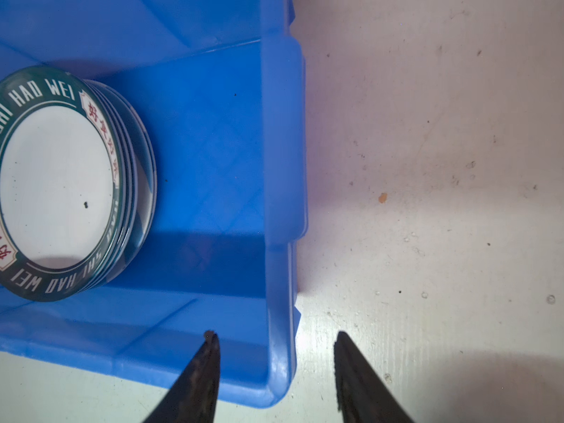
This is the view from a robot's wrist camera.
Prompt: When the lettered plate located at (x=55, y=183) is dragged toward the photo's centre, which side of it trails, left or right? Format: JSON
Response: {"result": "left"}

Prompt: Which side should I shove the striped plate located at (x=141, y=165) from, left or right, so it slides out of the frame across the closer side edge? Format: JSON
Response: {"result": "right"}

Prompt: If the photo were mistakenly rotated 180 degrees and then flipped left-to-right, which side of centre would the lettered plate located at (x=55, y=183) be on, right or left? Format: JSON
Response: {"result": "left"}

Prompt: Which way does the striped plate located at (x=141, y=165) travel if it's shoved outward, away from the photo's middle, left or right? Format: JSON
Response: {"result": "left"}

